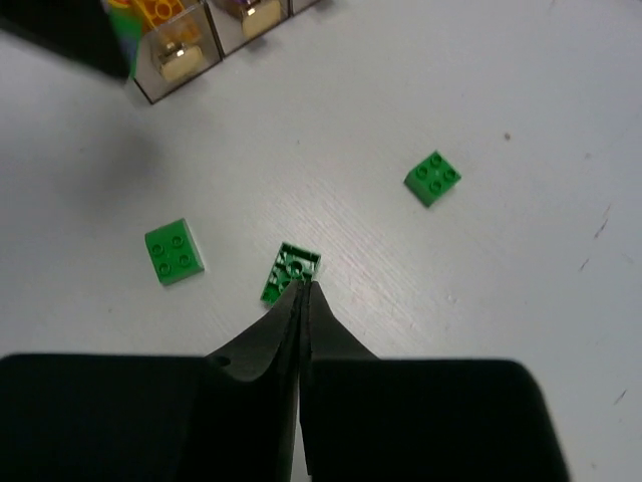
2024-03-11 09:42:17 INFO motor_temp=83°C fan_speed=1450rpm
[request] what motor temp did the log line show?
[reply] 83°c
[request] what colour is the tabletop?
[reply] it's a whitish grey.
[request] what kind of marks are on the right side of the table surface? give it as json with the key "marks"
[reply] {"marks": "small dark scuffs and specks"}
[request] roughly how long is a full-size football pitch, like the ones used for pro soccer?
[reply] about 105 metres
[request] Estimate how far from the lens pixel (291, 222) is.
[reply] 13.0 in.
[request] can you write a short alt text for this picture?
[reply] gripper over toy bricks on a table
